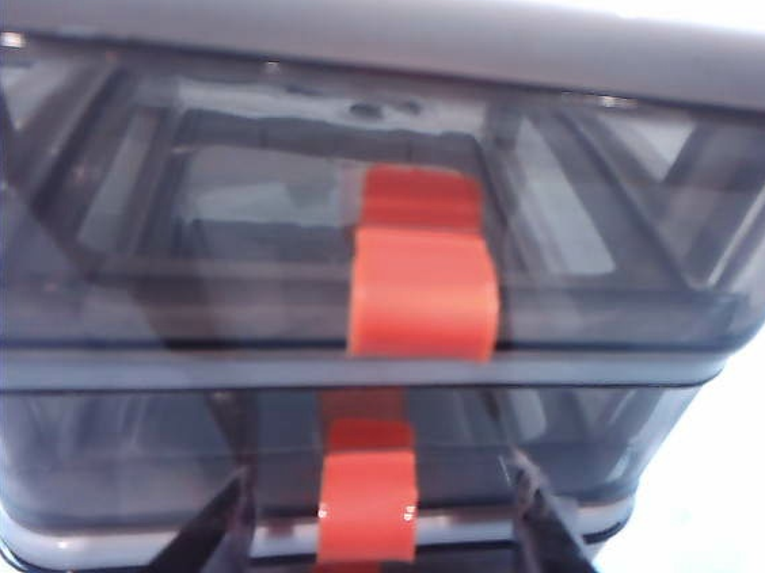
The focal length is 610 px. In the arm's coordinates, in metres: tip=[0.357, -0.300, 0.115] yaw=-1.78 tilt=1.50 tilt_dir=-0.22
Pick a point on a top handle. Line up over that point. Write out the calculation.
Top handle: at (422, 290)
Where the gripper would land: (370, 550)
Gap right in the picture ≈ 0.001 m
Gap up in the picture ≈ 0.016 m
Picture right, in the arm's axes = (cos(yaw), sin(yaw)) = (cos(-1.78), sin(-1.78)) = (-0.208, -0.978)
Picture up, in the arm's axes = (-sin(yaw), cos(yaw)) = (0.978, -0.208)
Move = gap right × picture right + gap up × picture up = 0.001 × (-0.208, -0.978) + 0.016 × (0.978, -0.208) = (0.015, -0.004) m
New position = tip + move = (0.357, -0.300) + (0.015, -0.004) = (0.372, -0.304) m
Length of the move = √(0.015² + (-0.004)²) = 0.016 m
Lined up to begin with (within 0.02 m)? 0.016 < 0.02, so yes
